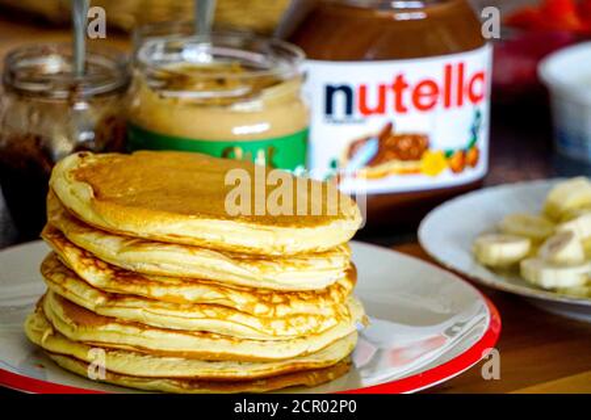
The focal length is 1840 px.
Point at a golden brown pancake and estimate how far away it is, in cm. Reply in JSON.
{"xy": [177, 364], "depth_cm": 66.4}
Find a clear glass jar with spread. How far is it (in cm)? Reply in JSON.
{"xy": [221, 99], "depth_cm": 80.8}
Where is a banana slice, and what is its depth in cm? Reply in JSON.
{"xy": [501, 250], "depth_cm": 79.3}
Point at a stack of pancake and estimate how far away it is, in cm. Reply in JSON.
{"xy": [193, 276], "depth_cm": 65.8}
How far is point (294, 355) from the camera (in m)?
0.67
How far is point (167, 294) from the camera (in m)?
0.66
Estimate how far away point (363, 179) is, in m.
0.87
